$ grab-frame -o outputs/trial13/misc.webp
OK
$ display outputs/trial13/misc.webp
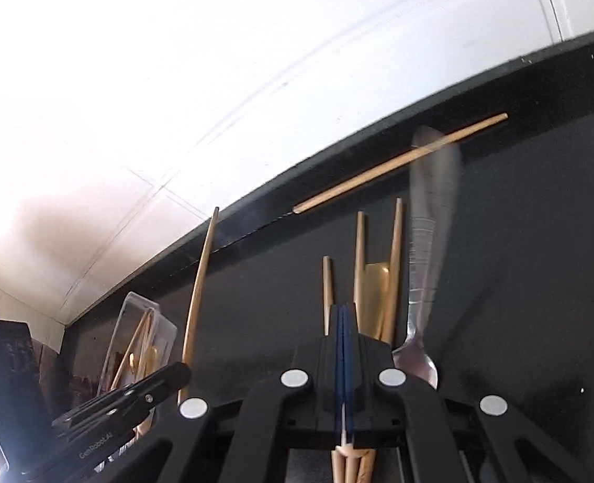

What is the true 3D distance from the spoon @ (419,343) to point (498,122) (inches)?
8.1 in
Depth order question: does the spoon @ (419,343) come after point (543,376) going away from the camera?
Yes
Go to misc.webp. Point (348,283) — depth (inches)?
11.2 in
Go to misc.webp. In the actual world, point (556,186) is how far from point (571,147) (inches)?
1.6 in
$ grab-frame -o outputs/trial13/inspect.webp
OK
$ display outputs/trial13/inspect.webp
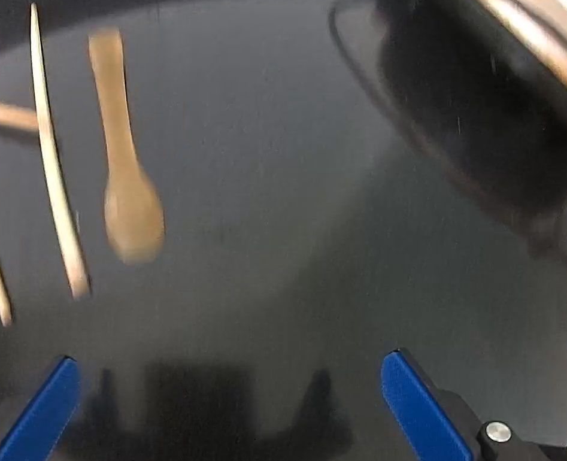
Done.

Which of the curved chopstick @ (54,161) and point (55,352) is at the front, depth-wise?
Point (55,352)
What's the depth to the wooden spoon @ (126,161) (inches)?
7.1 in
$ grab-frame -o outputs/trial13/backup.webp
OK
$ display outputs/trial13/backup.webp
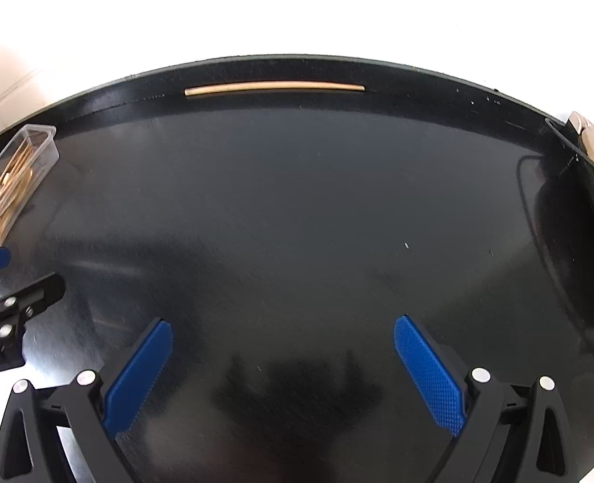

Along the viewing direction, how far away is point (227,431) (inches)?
4.3 in
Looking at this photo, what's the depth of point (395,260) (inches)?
6.1 in
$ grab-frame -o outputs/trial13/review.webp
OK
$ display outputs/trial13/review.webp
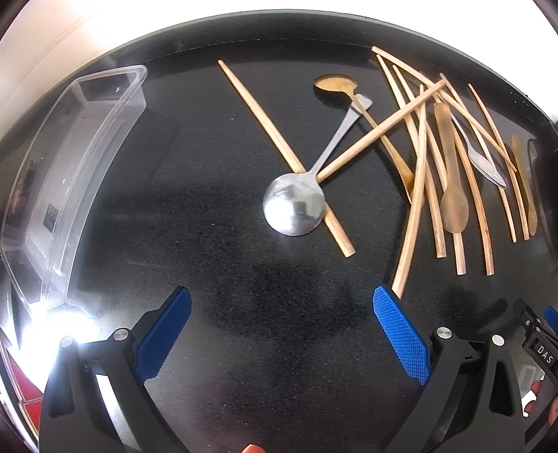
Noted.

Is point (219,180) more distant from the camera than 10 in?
No
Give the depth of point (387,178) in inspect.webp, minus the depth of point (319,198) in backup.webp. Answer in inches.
1.2 in
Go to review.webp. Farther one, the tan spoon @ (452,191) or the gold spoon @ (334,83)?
The gold spoon
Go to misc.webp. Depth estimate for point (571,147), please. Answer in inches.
6.9 in
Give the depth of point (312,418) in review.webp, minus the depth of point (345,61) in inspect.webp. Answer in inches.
-4.9 in
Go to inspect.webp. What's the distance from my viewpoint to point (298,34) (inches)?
10.2 in
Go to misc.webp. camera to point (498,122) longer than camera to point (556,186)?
Yes
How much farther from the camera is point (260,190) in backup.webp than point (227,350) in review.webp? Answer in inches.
1.5 in
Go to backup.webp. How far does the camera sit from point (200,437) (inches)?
4.2 in
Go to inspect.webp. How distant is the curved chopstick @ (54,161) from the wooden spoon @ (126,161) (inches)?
1.6 in
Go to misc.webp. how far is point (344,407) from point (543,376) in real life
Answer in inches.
5.8 in
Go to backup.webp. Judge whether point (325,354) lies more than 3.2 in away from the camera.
Yes
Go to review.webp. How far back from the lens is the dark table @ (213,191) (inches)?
6.8 in
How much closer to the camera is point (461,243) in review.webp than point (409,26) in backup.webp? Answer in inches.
2.6 in
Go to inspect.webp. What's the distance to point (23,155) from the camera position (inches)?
6.7 in
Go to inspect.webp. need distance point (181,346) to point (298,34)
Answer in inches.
9.4 in
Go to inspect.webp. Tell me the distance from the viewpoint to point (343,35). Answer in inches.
10.6 in
